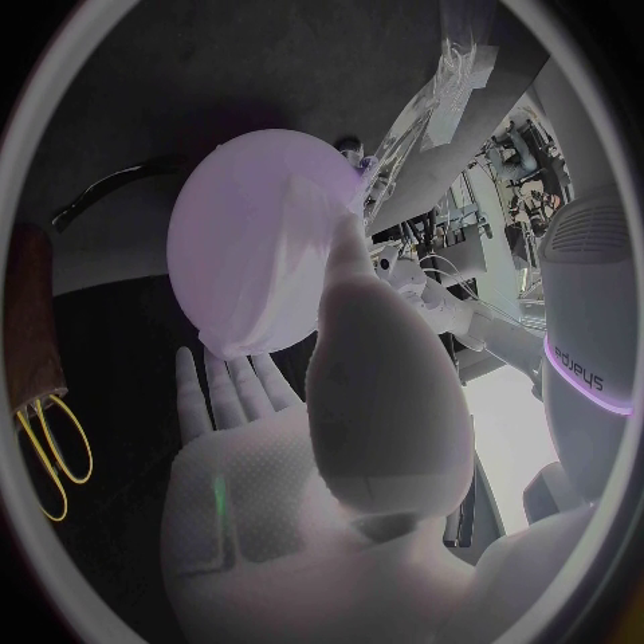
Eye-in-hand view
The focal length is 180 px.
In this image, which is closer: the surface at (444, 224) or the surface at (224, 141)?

the surface at (224, 141)

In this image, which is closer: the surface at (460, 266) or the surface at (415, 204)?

the surface at (415, 204)

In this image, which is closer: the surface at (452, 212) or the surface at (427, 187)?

the surface at (427, 187)

